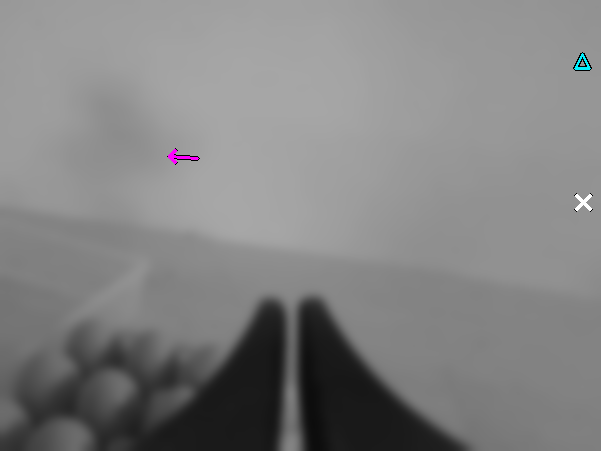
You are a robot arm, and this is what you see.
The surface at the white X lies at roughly 0.631 m from the camera.
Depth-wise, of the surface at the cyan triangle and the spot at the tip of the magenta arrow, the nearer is the surface at the cyan triangle.
